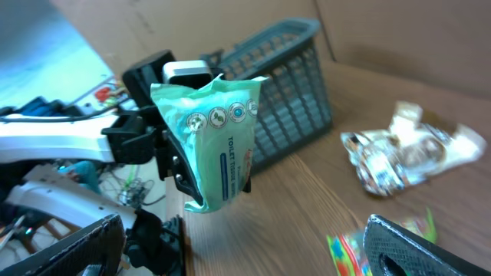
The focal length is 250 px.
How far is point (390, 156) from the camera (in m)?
0.47
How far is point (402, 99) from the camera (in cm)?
63.7
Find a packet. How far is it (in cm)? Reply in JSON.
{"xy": [209, 114], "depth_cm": 16.8}
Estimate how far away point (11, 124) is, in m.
0.37
